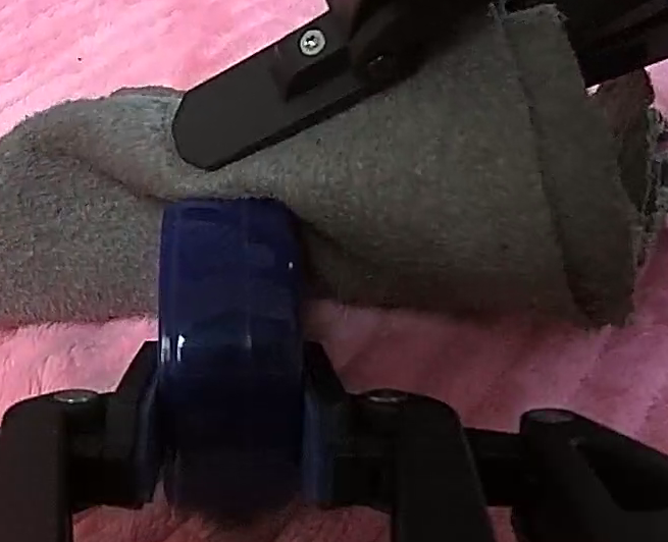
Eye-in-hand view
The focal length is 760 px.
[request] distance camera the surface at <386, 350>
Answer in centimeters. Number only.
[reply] 17.9
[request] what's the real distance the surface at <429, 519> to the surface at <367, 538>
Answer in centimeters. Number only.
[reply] 7.8
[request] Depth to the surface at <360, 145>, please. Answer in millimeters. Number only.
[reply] 138
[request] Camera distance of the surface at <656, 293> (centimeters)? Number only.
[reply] 17.3
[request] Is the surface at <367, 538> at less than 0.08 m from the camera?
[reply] Nope
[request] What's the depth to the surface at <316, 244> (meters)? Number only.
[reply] 0.155
